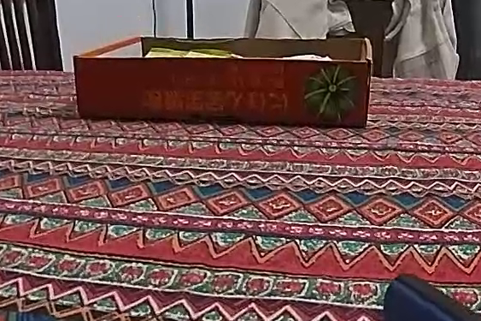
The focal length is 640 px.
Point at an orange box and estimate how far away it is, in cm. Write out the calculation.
Position in the image: (261, 87)
Endpoints: (75, 81), (368, 81)
Size in the image = 368 − 75 = 293 px
True size ≈ 30.9 cm
Distance = focal length × true size / size in the image = 640 × 30.9 / 293 = 67.5 cm
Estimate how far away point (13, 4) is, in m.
1.366
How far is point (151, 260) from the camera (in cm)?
33.9
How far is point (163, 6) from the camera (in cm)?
210.3
